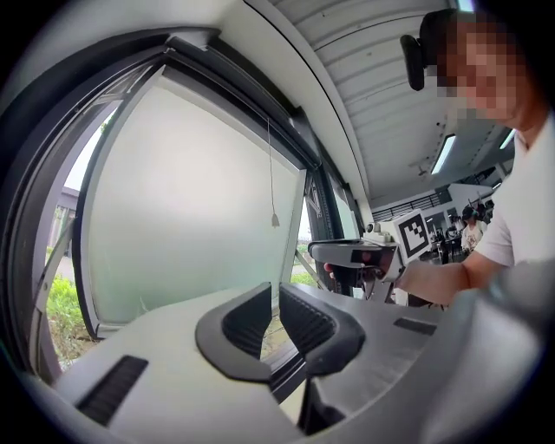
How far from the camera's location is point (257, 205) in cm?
53.6

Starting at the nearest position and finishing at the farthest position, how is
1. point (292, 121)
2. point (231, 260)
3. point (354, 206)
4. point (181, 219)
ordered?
point (181, 219)
point (231, 260)
point (292, 121)
point (354, 206)

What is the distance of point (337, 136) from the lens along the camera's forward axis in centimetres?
127.3

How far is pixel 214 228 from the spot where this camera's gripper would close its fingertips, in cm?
36.2

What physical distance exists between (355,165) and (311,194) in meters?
1.653

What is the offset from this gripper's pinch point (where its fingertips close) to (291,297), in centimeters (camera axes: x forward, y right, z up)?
(-2.2, 0.3, -0.3)

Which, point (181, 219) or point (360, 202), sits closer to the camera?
point (181, 219)

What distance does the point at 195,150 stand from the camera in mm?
333

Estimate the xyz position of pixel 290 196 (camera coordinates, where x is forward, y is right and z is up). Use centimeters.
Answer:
(69.7, 7.4, 13.3)

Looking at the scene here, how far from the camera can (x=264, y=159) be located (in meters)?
0.539

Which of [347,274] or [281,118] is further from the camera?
[281,118]

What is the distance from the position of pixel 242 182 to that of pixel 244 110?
26.1cm

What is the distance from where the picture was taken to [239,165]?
453 mm

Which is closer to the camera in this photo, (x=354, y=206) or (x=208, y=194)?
(x=208, y=194)

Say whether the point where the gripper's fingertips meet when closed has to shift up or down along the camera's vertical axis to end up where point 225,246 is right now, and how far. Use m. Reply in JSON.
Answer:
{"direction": "down", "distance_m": 0.037}

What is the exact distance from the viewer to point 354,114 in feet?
3.983

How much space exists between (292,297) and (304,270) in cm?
60.9

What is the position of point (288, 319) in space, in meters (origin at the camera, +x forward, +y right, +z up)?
(0.091, 0.010, -0.080)

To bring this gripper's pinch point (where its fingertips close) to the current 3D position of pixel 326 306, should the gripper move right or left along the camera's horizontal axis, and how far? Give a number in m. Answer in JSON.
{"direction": "right", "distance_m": 0.021}

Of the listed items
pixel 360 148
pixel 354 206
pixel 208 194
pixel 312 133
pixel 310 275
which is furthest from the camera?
pixel 354 206

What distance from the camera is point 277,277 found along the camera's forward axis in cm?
66.2

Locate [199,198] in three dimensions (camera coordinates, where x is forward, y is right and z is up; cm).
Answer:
(36.1, -23.4, 6.9)

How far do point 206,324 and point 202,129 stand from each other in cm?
49.0

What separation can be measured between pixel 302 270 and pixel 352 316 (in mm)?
641

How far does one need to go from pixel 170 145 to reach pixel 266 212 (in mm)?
429

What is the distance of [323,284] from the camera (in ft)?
1.835

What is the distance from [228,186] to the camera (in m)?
0.430
